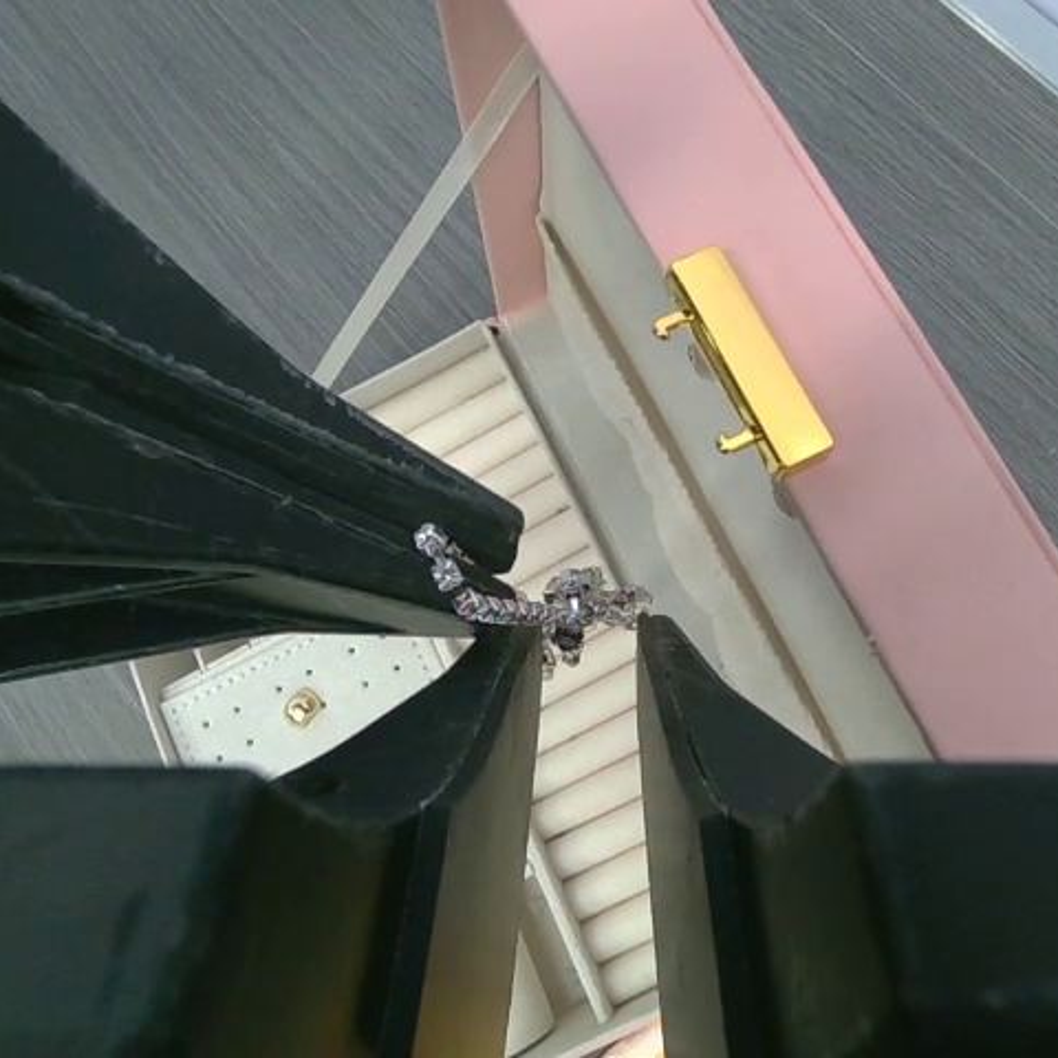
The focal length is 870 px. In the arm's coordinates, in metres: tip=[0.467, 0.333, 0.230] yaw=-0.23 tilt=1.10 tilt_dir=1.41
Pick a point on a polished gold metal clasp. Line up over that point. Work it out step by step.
Polished gold metal clasp: pixel (785, 428)
Going straight down, the gripper lands at: (584, 632)
Error right in the image: about 0.032 m
Error up in the image: about 0.021 m
Image right, in the arm's axes = (cos(yaw), sin(yaw)) = (cos(-0.23), sin(-0.23)) = (0.974, -0.228)
Image up, in the arm's axes = (-sin(yaw), cos(yaw)) = (0.228, 0.974)
Move = error right * image right + error up * image up = 0.032 * (0.974, -0.228) + 0.021 * (0.228, 0.974) = (0.036, 0.013) m
Goal = tip + move = (0.467, 0.333) + (0.036, 0.013) = (0.503, 0.346) m
Length of the move = sqrt(0.036^2 + 0.013^2) = 0.038 m
Lined up before the move (within 0.02 m)? 0.038 >= 0.02, so no
